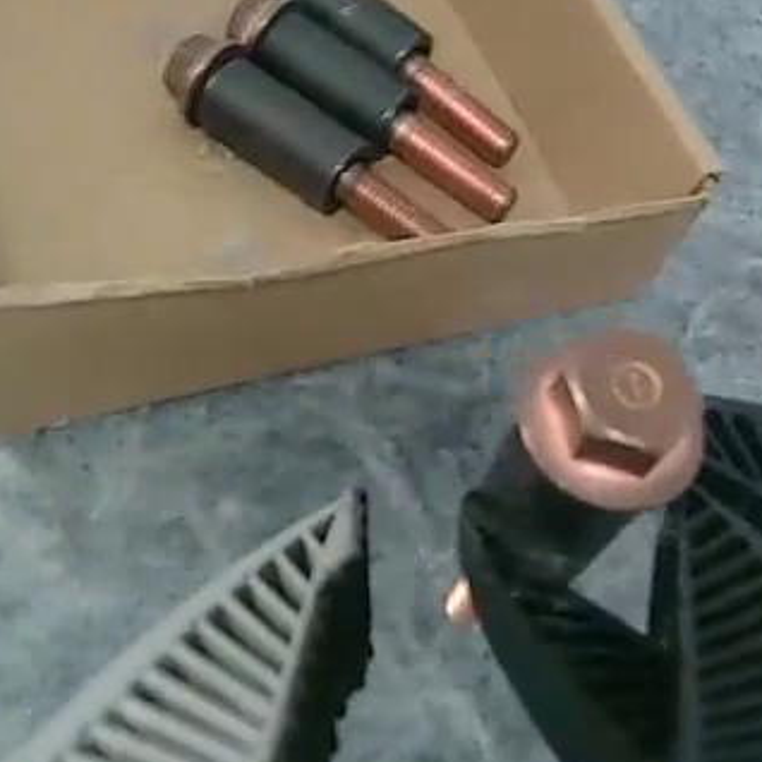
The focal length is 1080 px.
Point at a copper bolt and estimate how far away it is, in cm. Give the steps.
Location: (451, 106)
Edges: (402, 66), (510, 154)
Span in pixels = √((510 − 402)² + (154 − 66)²) = 139 px
Actual span ≈ 3.5 cm
Distance from the camera = focal length × actual span / span in pixels = 1080 × 3.5 / 139 = 27.2 cm
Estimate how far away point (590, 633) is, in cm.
12.6
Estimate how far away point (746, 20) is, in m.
0.385
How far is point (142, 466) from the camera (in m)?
0.219
